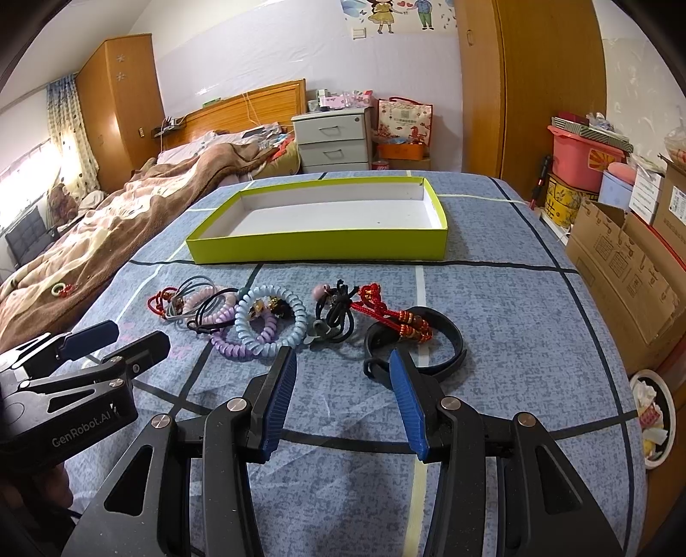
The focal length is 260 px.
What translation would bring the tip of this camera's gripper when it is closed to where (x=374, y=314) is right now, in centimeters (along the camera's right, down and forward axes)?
(2.0, -2.0, 3.3)

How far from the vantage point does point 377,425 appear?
131 millimetres

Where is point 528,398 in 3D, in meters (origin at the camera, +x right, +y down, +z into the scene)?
(0.116, 0.068, 0.123)

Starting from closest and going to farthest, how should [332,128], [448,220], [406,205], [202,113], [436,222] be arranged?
[436,222] < [448,220] < [406,205] < [332,128] < [202,113]

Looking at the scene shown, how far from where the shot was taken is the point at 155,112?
1.554 meters

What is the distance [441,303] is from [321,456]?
0.140m

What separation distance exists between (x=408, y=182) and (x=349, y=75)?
1.642 metres

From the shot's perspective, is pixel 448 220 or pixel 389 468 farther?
pixel 448 220

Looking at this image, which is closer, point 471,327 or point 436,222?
point 471,327

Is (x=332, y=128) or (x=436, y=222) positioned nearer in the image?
(x=436, y=222)

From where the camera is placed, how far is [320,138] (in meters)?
1.257

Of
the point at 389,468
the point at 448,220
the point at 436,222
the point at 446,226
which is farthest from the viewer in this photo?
the point at 448,220

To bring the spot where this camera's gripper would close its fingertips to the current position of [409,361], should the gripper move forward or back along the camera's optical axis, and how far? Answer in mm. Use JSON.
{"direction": "back", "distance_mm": 27}

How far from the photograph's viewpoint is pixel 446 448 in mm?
62

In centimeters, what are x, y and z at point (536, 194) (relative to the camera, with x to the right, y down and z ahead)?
(82.9, -39.6, 84.2)

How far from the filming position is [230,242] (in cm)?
25.0

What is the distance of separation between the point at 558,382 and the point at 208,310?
28.1cm

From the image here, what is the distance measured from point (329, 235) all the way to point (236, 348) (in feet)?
0.406

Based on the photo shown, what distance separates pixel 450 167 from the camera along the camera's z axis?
162.4cm

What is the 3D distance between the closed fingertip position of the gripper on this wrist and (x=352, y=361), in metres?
0.040

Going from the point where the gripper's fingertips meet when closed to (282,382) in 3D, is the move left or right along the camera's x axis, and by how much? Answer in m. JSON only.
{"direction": "left", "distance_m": 0.023}

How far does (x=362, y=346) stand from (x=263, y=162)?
121.8cm

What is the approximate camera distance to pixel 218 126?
5.335ft

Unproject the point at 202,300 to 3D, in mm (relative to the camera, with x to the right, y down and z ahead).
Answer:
(-135, 12, 232)

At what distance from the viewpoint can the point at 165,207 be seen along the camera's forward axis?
0.680 meters

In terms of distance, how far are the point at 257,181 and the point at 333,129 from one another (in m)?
0.949

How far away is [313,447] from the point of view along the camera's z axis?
0.124m
